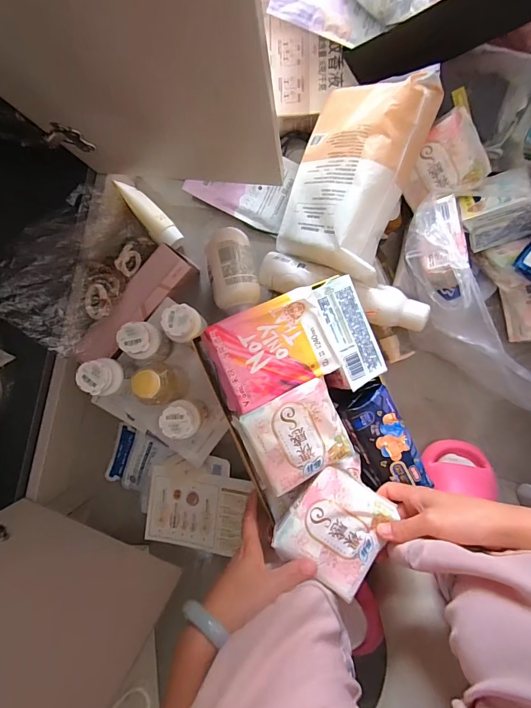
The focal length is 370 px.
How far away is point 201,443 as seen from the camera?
570 millimetres

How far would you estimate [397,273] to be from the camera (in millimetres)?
560

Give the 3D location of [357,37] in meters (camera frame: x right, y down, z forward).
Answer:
(0.124, -0.425, 0.495)

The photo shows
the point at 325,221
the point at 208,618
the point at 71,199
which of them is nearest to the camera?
the point at 208,618

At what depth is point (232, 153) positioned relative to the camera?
1.996 feet

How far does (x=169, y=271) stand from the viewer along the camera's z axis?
1.862ft

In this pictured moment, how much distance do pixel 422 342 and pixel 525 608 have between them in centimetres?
42.1

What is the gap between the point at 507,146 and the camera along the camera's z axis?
1.653ft

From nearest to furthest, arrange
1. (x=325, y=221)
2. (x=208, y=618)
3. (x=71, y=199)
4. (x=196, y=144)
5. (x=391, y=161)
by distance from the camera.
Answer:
(x=208, y=618) → (x=391, y=161) → (x=325, y=221) → (x=71, y=199) → (x=196, y=144)

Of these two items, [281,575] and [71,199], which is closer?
[281,575]

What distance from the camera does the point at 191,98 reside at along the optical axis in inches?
22.07

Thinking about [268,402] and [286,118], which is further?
[286,118]

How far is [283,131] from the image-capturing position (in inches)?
23.29

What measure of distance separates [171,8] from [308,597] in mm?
717

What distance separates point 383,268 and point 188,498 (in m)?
0.495

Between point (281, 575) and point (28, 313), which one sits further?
point (28, 313)

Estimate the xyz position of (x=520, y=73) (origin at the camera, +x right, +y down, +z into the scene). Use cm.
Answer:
(33.8, -37.2, 48.9)

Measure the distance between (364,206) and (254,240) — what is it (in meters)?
0.239

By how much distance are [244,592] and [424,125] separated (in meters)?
0.564

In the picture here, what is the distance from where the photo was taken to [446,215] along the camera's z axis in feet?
1.584

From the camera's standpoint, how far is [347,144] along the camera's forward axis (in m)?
0.464

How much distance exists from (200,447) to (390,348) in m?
0.337

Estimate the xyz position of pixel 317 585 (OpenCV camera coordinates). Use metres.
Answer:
(0.052, 0.233, 0.371)
